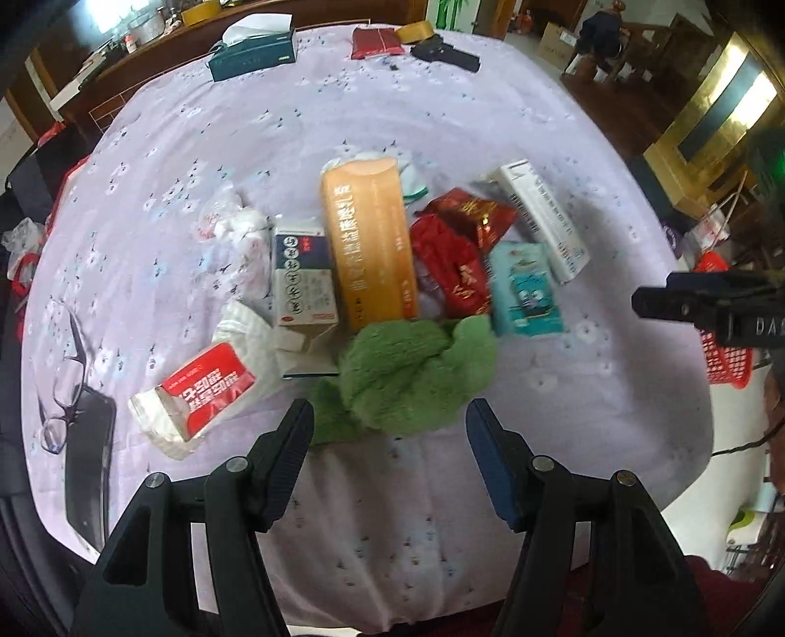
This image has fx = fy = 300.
- If you nudge a selection box from the red-and-white tissue pack to the crumpled red wrapper on this image using arrow keys, do you press right or left?
- right
- Turning the photo upside down by spinning it 180 degrees, on which side would the red-and-white tissue pack appear, right or left?
- right
